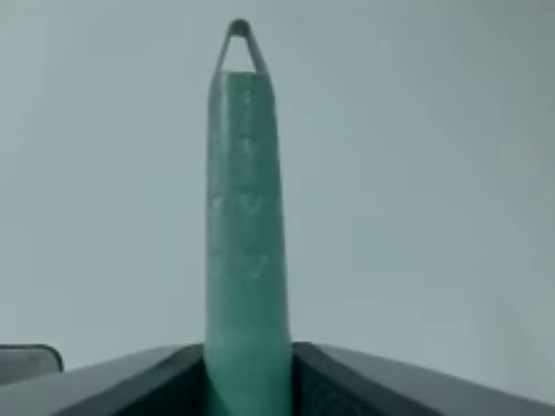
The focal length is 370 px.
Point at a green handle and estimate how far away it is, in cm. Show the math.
Location: (249, 318)
Edges: (206, 234), (283, 234)
Span in the image = 283 - 206 = 77 px
Physical span ≈ 2.1 cm
Depth = focal length × physical span / span in the image = 370 × 2.1 / 77 = 10.1 cm
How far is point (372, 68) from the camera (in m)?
0.207
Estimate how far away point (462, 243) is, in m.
0.159
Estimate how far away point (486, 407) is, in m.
0.061
